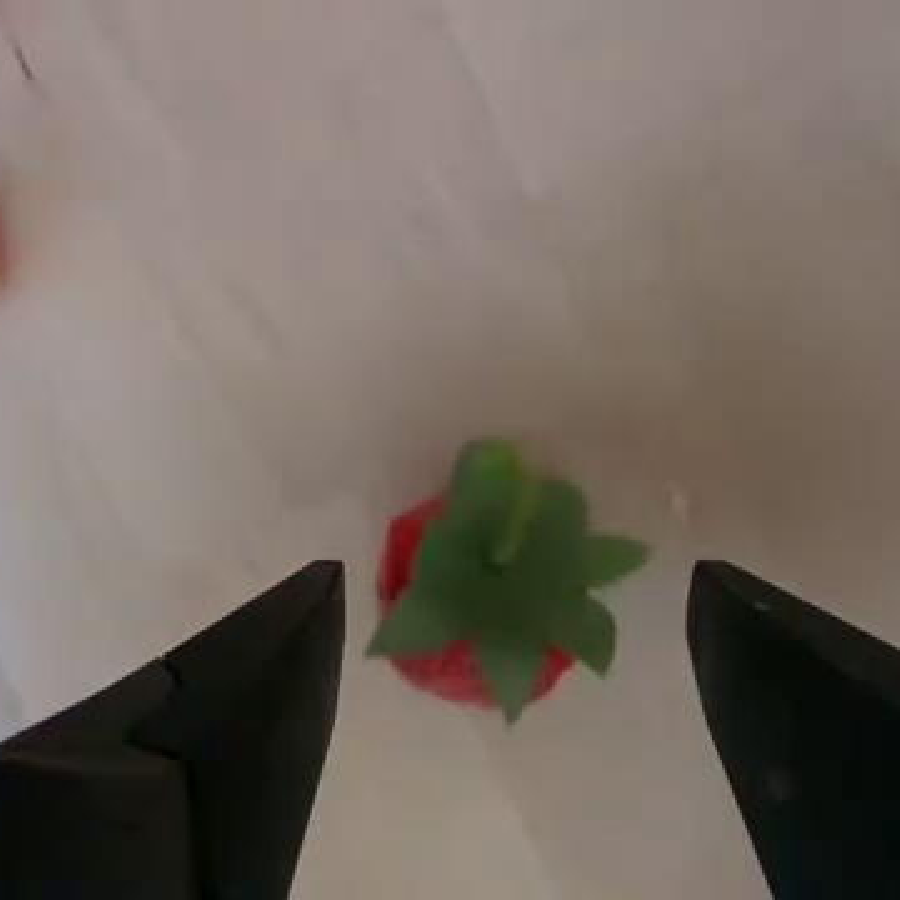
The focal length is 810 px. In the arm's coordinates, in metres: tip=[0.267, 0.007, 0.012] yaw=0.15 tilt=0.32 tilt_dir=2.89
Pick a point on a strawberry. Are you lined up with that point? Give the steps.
Strawberry: at (488, 593)
Going straight down, the gripper lands at: (536, 578)
Offset right in the picture ≈ -0.006 m
Offset up in the picture ≈ -0.002 m
Picture right, in the arm's axes = (cos(yaw), sin(yaw)) = (cos(0.15), sin(0.15)) = (0.989, 0.149)
Picture up, in the arm's axes = (-sin(yaw), cos(yaw)) = (-0.149, 0.989)
Move = offset right × picture right + offset up × picture up = -0.006 × (0.989, 0.149) + (-0.002) × (-0.149, 0.989) = (-0.006, -0.003) m
New position = tip + move = (0.267, 0.007) + (-0.006, -0.003) = (0.261, 0.004) m
Length of the move = √((-0.006)² + (-0.003)²) = 0.007 m
Lined up (within 0.02 m)? 0.007 < 0.02, so yes
